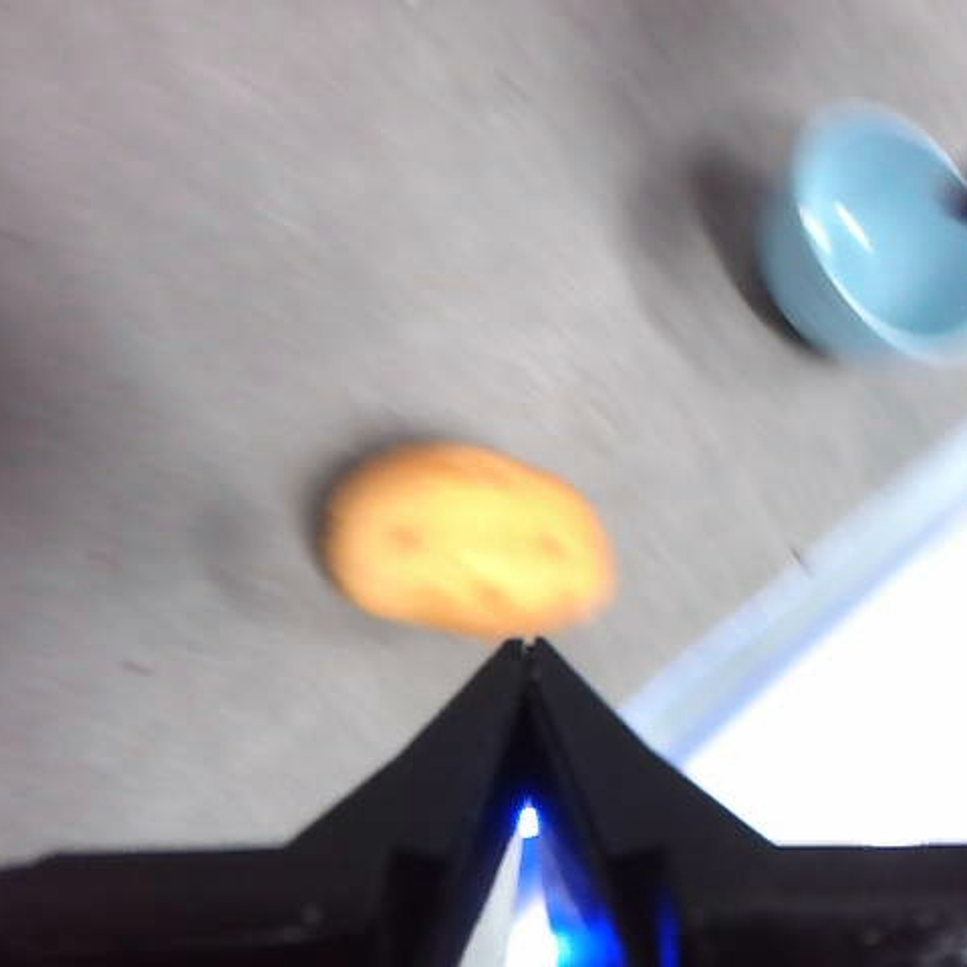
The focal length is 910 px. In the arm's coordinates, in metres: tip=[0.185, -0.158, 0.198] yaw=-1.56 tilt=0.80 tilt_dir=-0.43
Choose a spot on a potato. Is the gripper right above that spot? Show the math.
Potato: at (462, 538)
Going straight down, the gripper lands at: (285, 771)
Error right in the picture ≈ 0.042 m
Error up in the picture ≈ 0.069 m
Picture right, in the arm's axes = (cos(yaw), sin(yaw)) = (cos(-1.56), sin(-1.56)) = (0.011, -1.000)
Picture up, in the arm's axes = (-sin(yaw), cos(yaw)) = (1.000, 0.011)
Move = error right * picture right + error up * picture up = 0.042 * (0.011, -1.000) + 0.069 * (1.000, 0.011) = (0.069, -0.041) m
Target = tip + move = (0.185, -0.158) + (0.069, -0.041) = (0.254, -0.199) m
Length of the move = sqrt(0.069^2 + (-0.041)^2) = 0.080 m
Lined up (within 0.02 m)? 0.080 >= 0.02, so no
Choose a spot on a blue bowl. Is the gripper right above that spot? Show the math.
Blue bowl: at (875, 266)
Going straight down, the gripper lands at: (285, 771)
Error right in the picture ≈ 0.271 m
Error up in the picture ≈ 0.248 m
Picture right, in the arm's axes = (cos(yaw), sin(yaw)) = (cos(-1.56), sin(-1.56)) = (0.011, -1.000)
Picture up, in the arm's axes = (-sin(yaw), cos(yaw)) = (1.000, 0.011)
Move = error right * picture right + error up * picture up = 0.271 * (0.011, -1.000) + 0.248 * (1.000, 0.011) = (0.251, -0.268) m
Target = tip + move = (0.185, -0.158) + (0.251, -0.268) = (0.436, -0.426) m
Length of the move = sqrt(0.251^2 + (-0.268)^2) = 0.367 m
Lined up (within 0.02 m)? 0.367 >= 0.02, so no
